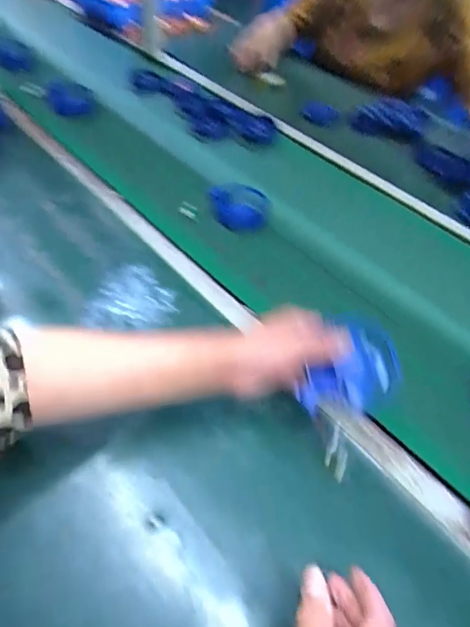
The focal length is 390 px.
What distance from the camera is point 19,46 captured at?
2.821ft

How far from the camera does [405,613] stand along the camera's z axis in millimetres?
340

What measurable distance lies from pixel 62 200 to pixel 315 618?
62.1 cm

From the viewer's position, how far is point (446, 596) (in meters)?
0.340

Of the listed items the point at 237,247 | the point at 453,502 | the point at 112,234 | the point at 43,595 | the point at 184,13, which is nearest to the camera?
the point at 43,595

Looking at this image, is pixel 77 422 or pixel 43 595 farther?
pixel 77 422

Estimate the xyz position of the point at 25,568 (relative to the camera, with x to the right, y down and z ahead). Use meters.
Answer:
(-0.183, 0.223, 0.341)

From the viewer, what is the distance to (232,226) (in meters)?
0.657

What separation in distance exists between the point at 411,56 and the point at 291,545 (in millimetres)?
1140

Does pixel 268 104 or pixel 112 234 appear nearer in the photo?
pixel 112 234

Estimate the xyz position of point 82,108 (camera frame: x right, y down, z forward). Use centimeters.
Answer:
(-33.2, -44.5, 84.6)

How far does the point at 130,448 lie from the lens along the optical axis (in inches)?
15.88

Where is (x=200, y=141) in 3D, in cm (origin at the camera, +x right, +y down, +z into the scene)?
(-7.3, -36.7, 83.2)

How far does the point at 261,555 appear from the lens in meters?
0.368

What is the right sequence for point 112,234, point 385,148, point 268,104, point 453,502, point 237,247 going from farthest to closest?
point 268,104 > point 385,148 > point 237,247 > point 112,234 > point 453,502

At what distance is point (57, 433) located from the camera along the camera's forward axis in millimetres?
398

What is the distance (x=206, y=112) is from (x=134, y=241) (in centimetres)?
42.1

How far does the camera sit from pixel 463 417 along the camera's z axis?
47.0 centimetres

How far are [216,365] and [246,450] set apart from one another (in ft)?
0.370

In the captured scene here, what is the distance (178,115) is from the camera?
2.784 ft

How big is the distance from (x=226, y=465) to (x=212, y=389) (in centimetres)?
9.4

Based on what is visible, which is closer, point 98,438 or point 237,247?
point 98,438

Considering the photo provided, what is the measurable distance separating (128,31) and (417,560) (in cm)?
135.6
